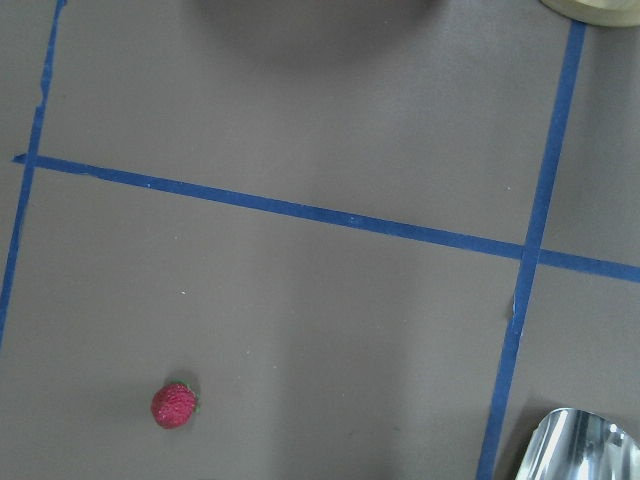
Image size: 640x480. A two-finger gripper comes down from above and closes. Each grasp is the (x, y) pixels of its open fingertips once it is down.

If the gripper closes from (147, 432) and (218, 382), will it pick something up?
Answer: Yes

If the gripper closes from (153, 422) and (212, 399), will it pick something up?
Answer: Yes

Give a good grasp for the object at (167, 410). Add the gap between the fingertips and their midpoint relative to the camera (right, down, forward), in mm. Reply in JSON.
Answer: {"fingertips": [[161, 372], [197, 431]], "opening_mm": 52, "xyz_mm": [-107, 124, 349]}

